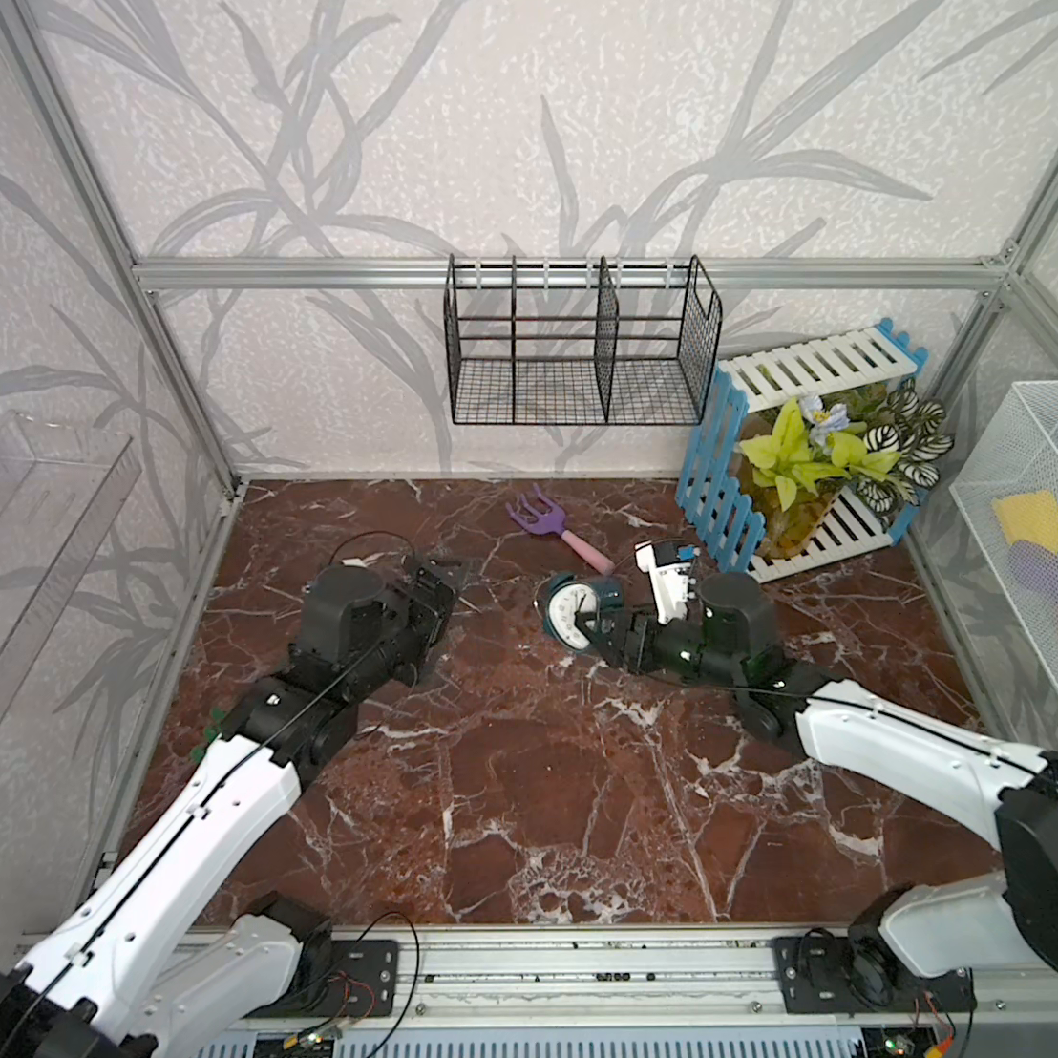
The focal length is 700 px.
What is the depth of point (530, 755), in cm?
91.5
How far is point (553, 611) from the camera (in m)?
0.838
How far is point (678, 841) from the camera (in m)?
0.846
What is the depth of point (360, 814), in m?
0.865
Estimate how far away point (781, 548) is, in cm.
110.3
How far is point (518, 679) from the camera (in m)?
0.987
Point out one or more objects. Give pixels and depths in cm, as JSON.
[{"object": "green potted plant", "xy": [876, 447], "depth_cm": 89.9}, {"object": "blue white slatted crate", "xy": [715, 487], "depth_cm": 103.8}]
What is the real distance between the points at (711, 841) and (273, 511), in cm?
84.4
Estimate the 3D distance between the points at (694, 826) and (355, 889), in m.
0.408
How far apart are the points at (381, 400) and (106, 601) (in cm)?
49.4
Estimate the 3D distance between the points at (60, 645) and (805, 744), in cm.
84.4
